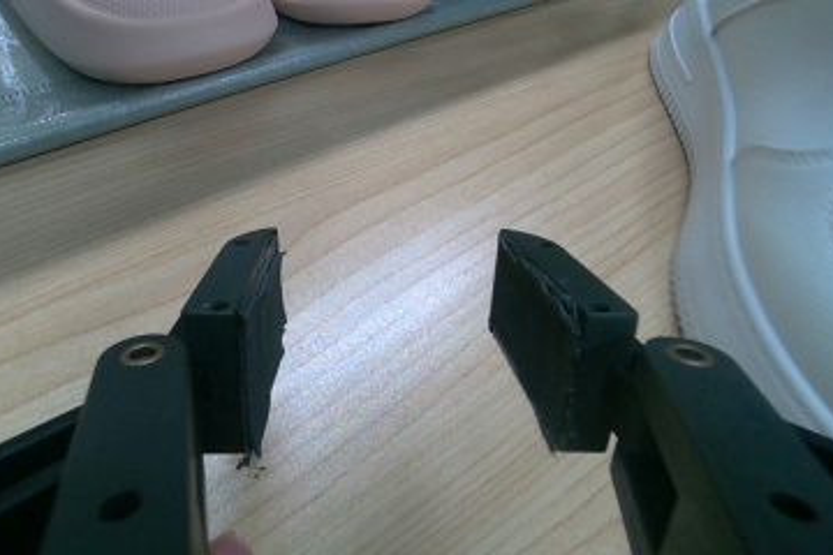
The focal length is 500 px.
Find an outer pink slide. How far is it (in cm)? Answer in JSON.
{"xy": [133, 40], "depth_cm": 16.4}
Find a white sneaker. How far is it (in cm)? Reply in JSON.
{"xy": [746, 56], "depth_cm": 20.2}
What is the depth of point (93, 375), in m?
0.07
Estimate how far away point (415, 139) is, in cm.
20.6
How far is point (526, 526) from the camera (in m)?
0.13
